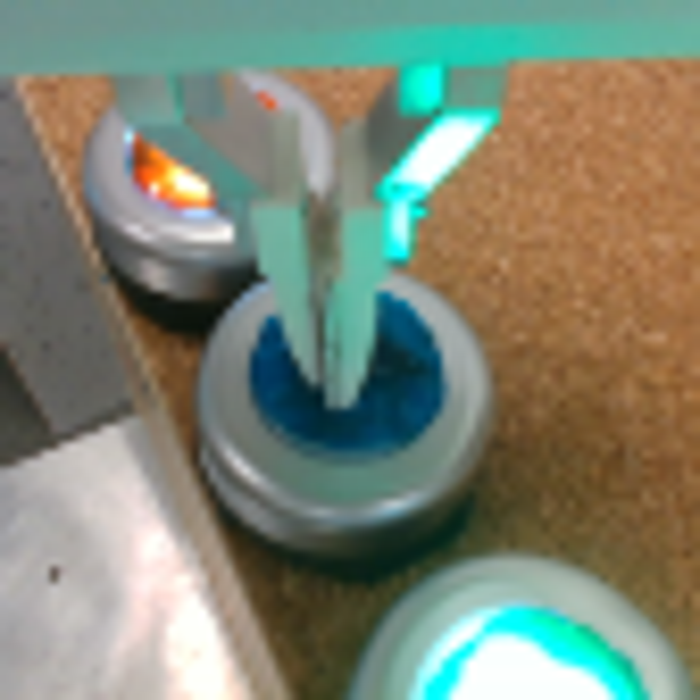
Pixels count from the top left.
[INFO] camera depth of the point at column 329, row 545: 18.8 cm
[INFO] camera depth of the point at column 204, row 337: 23.8 cm
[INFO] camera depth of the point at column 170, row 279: 22.3 cm
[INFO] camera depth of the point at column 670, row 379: 23.8 cm
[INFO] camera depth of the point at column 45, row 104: 28.5 cm
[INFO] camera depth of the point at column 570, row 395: 23.5 cm
